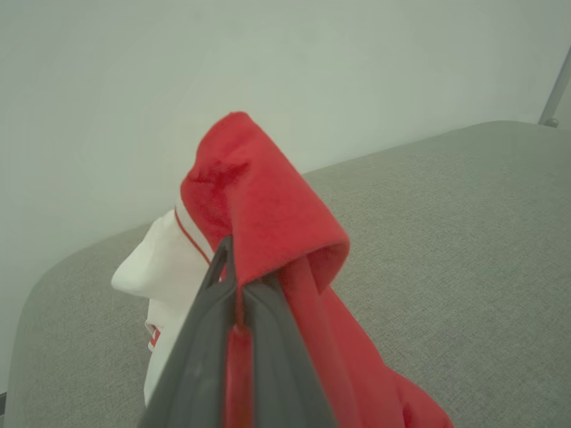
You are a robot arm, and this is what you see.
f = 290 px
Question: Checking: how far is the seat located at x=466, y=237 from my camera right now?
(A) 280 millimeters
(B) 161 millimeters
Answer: A

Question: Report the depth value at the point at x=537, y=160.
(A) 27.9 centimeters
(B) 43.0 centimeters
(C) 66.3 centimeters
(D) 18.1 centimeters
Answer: B

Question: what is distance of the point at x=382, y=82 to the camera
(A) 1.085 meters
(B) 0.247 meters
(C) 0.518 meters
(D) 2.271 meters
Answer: C

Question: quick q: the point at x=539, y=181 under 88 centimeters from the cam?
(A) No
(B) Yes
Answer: B

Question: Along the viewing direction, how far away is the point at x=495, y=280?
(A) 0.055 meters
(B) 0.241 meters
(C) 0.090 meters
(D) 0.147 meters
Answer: B

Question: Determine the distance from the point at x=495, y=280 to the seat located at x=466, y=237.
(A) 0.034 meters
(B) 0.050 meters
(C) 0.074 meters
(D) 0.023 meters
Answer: B

